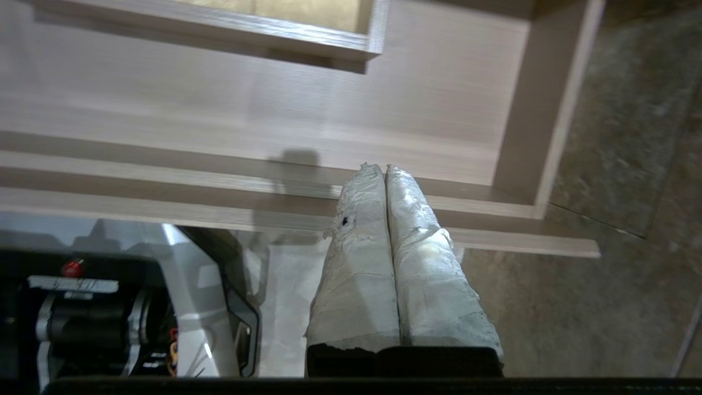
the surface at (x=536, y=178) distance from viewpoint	0.47 m.
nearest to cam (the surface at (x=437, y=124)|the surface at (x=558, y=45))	The surface at (x=558, y=45).
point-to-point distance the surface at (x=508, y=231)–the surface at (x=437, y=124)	0.21 m.
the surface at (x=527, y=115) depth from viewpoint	0.51 m.
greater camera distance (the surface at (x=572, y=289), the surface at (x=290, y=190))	The surface at (x=572, y=289).
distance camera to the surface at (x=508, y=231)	0.41 m.
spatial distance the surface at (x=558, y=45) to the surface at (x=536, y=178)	0.17 m.
